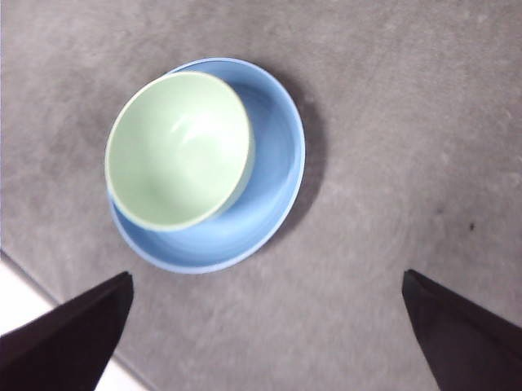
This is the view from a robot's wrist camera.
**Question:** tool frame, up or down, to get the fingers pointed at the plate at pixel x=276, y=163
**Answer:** Down.

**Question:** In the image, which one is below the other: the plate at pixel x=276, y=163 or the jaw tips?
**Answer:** The jaw tips.

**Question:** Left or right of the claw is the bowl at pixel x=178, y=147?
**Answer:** Left.

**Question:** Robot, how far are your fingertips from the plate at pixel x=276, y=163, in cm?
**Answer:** 21.2 cm.

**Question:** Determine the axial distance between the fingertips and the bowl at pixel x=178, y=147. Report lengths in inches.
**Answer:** 9.6 in.

